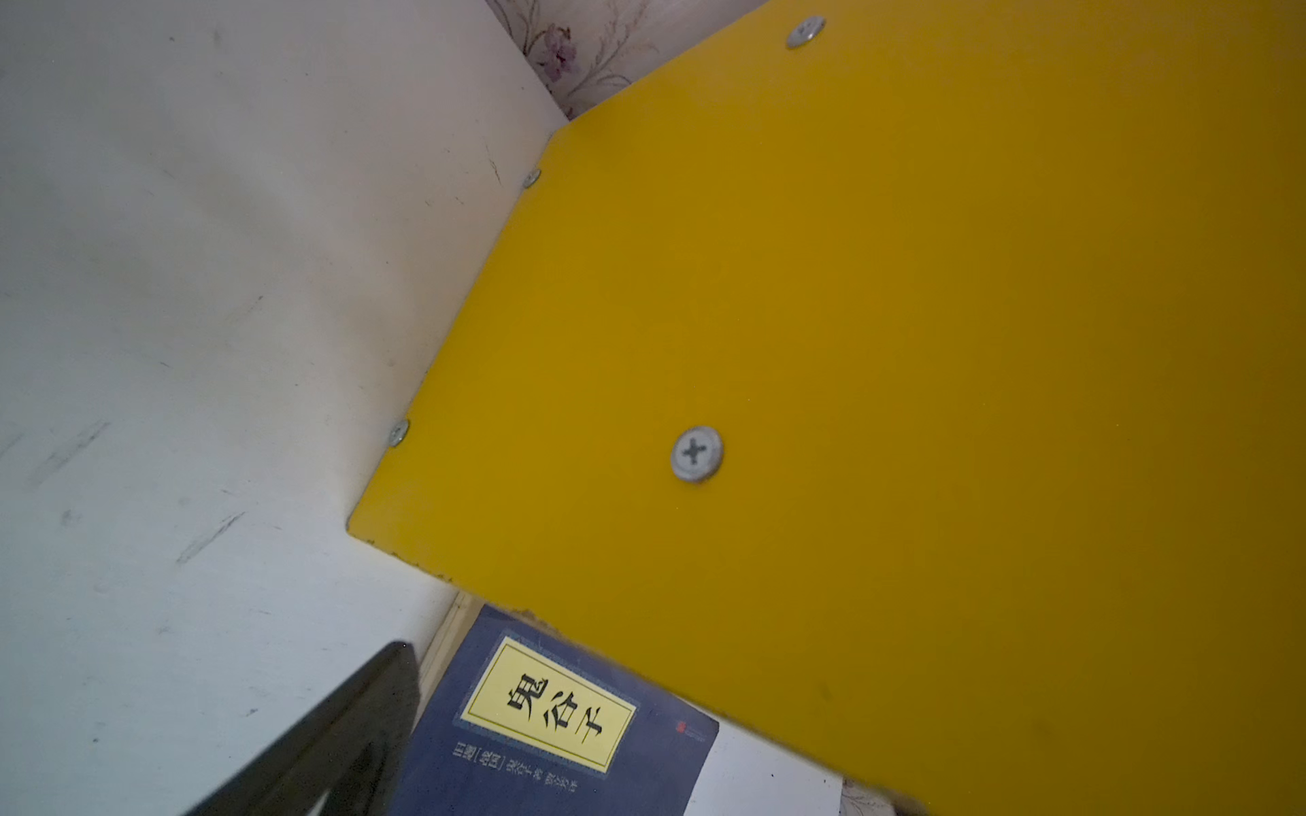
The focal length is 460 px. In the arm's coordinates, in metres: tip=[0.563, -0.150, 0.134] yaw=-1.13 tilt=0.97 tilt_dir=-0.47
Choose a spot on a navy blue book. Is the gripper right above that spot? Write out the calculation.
Navy blue book: pixel (546, 735)
Where the gripper would land: (390, 561)
Offset right in the picture ~ 0.059 m
Offset up in the picture ~ -0.079 m
Picture right, in the arm's axes = (cos(yaw), sin(yaw)) = (cos(-1.13), sin(-1.13)) = (0.427, -0.904)
Picture up, in the arm's axes = (-sin(yaw), cos(yaw)) = (0.904, 0.427)
Move = offset right * picture right + offset up * picture up = 0.059 * (0.427, -0.904) + (-0.079) * (0.904, 0.427) = (-0.046, -0.087) m
Target = tip + move = (0.563, -0.150) + (-0.046, -0.087) = (0.517, -0.237) m
Distance to move = sqrt((-0.046)**2 + (-0.087)**2) = 0.098 m
Lined up (within 0.02 m)? 0.098 >= 0.02, so no
